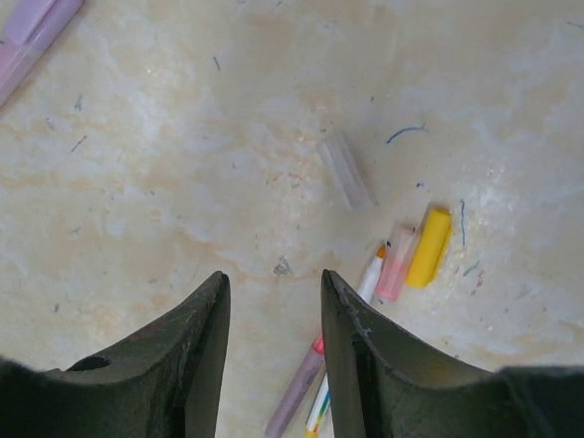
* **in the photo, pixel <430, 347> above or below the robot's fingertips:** Below.
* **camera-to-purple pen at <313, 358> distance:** 253 mm.
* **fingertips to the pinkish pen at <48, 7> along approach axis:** 153 mm.
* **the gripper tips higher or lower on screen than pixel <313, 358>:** Higher.
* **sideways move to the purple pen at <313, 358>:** Right: 20 mm.
